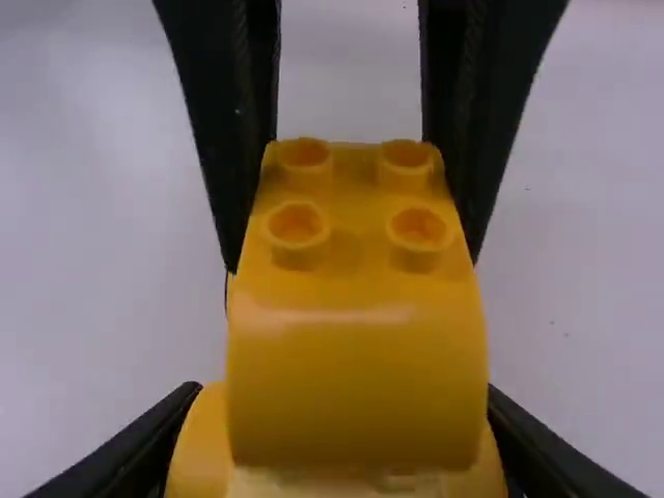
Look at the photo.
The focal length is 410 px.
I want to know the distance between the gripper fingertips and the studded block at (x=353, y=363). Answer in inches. Roughly 1.8 inches.
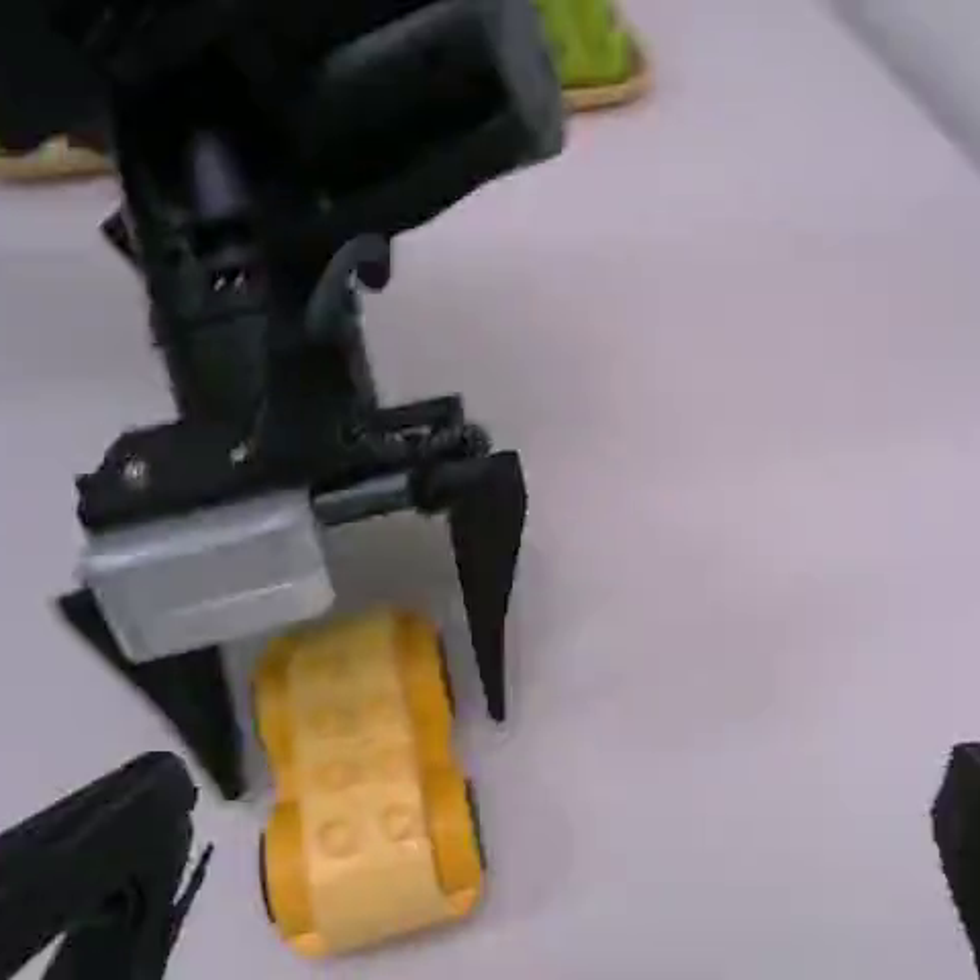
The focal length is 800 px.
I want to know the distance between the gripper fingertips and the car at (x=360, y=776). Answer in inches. Roughly 5.6 inches.
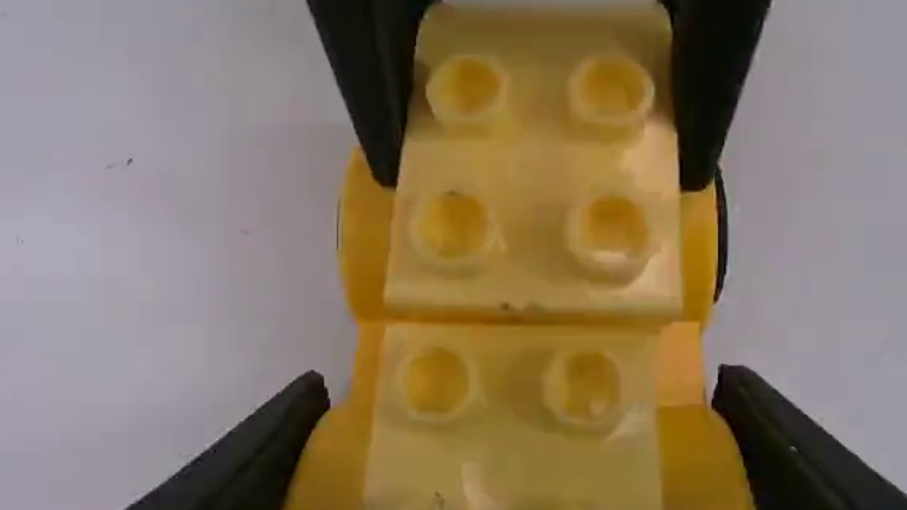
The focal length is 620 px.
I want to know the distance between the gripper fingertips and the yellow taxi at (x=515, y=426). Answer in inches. Roughly 1.3 inches.
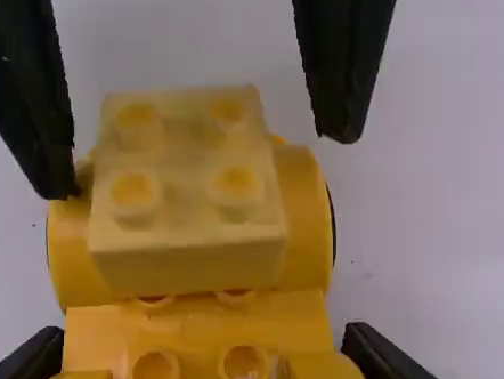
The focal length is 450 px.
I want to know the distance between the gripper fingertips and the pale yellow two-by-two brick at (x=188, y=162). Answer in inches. Roughly 1.6 inches.
